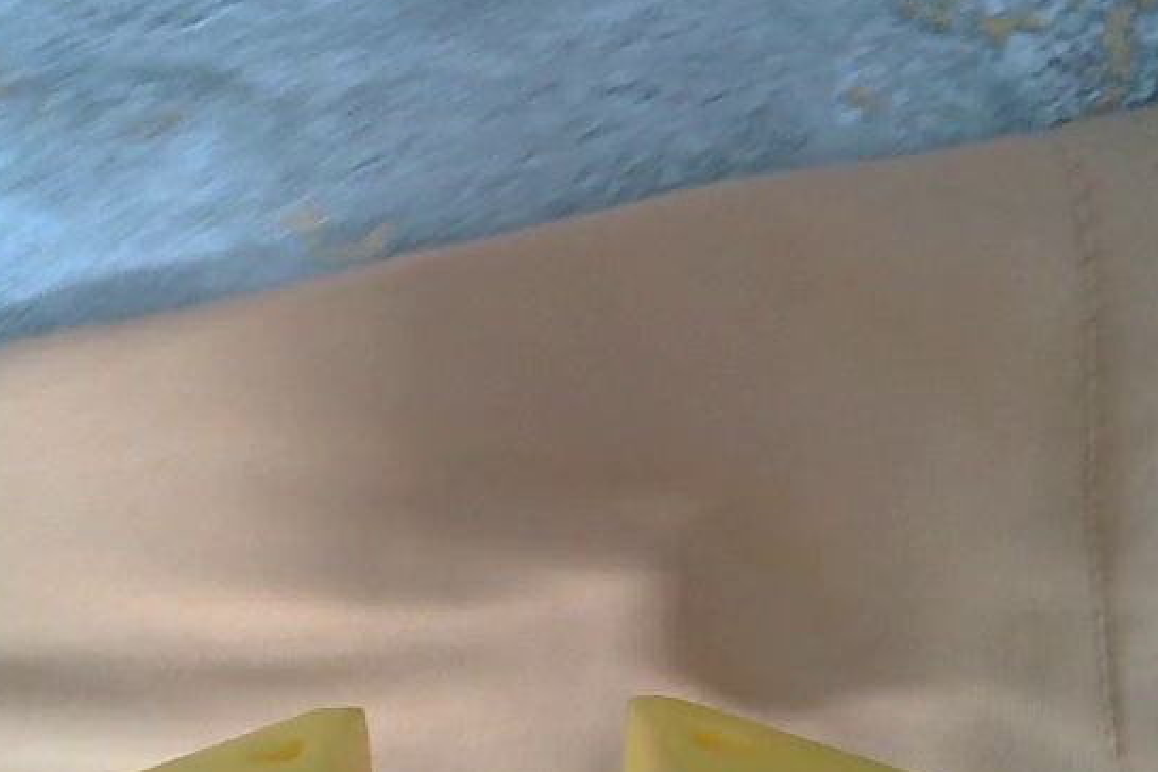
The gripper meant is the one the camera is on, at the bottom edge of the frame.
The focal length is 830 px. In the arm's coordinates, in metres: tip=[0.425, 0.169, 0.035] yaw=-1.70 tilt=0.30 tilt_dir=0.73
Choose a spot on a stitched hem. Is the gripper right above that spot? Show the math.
Stitched hem: pixel (1086, 213)
Spot straight below the gripper: (525, 661)
Offset right in the image ≈ 0.058 m
Offset up in the image ≈ 0.056 m
Image right, in the arm's axes = (cos(yaw), sin(yaw)) = (cos(-1.70), sin(-1.70)) = (-0.129, -0.992)
Image up, in the arm's axes = (-sin(yaw), cos(yaw)) = (0.992, -0.129)
Move = offset right × image right + offset up × image up = 0.058 × (-0.129, -0.992) + 0.056 × (0.992, -0.129) = (0.048, -0.065) m
Target = tip + move = (0.425, 0.169) + (0.048, -0.065) = (0.473, 0.104) m
Length of the move = √(0.048² + (-0.065)²) = 0.081 m
Lined up (within 0.02 m)? 0.081 ≥ 0.02, so no
